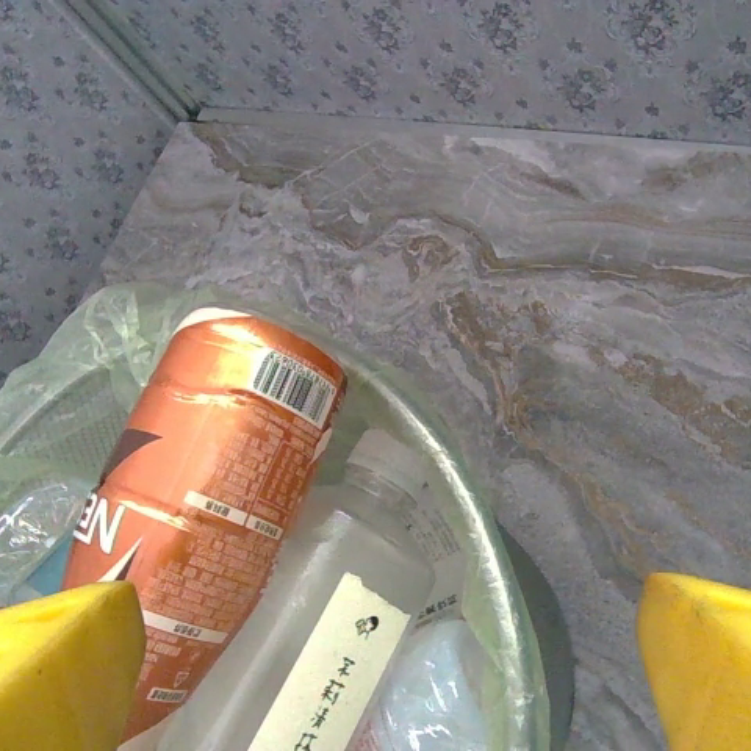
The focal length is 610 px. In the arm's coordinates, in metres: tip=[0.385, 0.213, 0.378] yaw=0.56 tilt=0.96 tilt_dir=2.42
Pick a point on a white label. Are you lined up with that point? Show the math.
White label: pixel (327, 626)
Going straight down, the gripper lands at: (503, 634)
Offset right in the picture ≈ -0.058 m
Offset up in the picture ≈ 0.006 m
Picture right, in the arm's axes = (cos(yaw), sin(yaw)) = (cos(0.56), sin(0.56)) = (0.847, 0.531)
Picture up, in the arm's axes = (-sin(yaw), cos(yaw)) = (-0.531, 0.847)
Move = offset right * picture right + offset up * picture up = -0.058 * (0.847, 0.531) + 0.006 * (-0.531, 0.847) = (-0.052, -0.026) m
Target = tip + move = (0.385, 0.213) + (-0.052, -0.026) = (0.333, 0.187) m
Distance to move = sqrt((-0.052)^2 + (-0.026)^2) = 0.058 m
Lined up (within 0.02 m)? 0.058 >= 0.02, so no
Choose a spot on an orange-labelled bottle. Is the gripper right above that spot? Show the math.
Orange-labelled bottle: pixel (202, 501)
Going straight down, the gripper lands at: (503, 634)
Offset right in the picture ≈ -0.068 m
Offset up in the picture ≈ 0.033 m
Picture right, in the arm's axes = (cos(yaw), sin(yaw)) = (cos(0.56), sin(0.56)) = (0.847, 0.531)
Picture up, in the arm's axes = (-sin(yaw), cos(yaw)) = (-0.531, 0.847)
Move = offset right * picture right + offset up * picture up = -0.068 * (0.847, 0.531) + 0.033 * (-0.531, 0.847) = (-0.075, -0.008) m
Target = tip + move = (0.385, 0.213) + (-0.075, -0.008) = (0.310, 0.205) m
Distance to move = sqrt((-0.075)^2 + (-0.008)^2) = 0.075 m
Lined up (within 0.02 m)? 0.075 >= 0.02, so no
